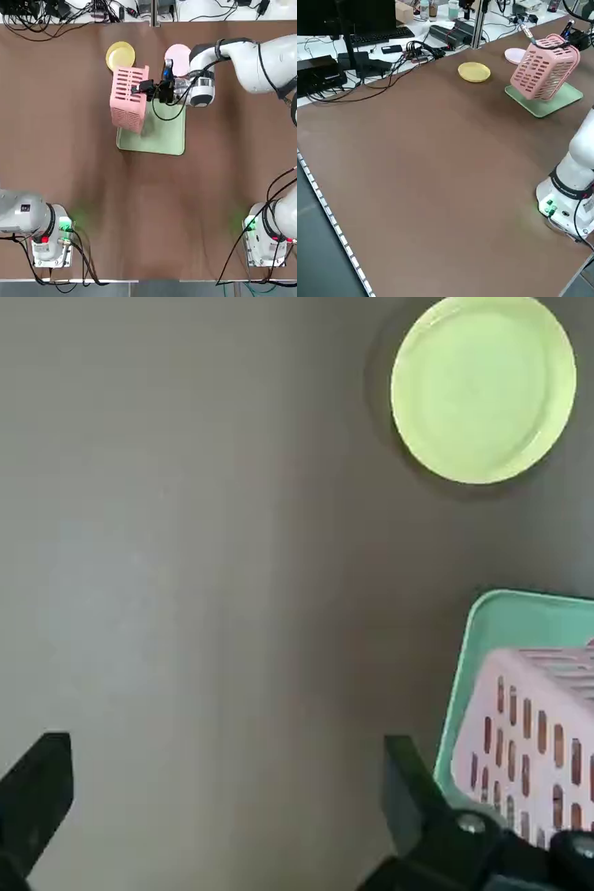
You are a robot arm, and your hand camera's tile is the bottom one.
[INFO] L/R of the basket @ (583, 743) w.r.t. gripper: right
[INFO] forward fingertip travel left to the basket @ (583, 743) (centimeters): 14.9
